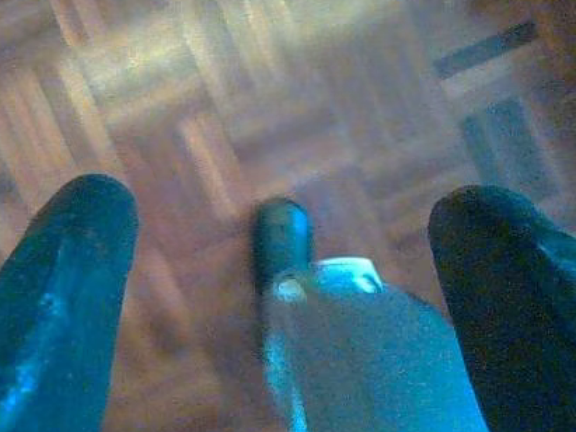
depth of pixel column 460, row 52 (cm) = 66.1
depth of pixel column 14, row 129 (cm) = 61.9
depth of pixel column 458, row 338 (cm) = 9.8
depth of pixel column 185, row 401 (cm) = 65.5
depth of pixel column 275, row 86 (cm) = 64.4
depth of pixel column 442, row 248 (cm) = 10.3
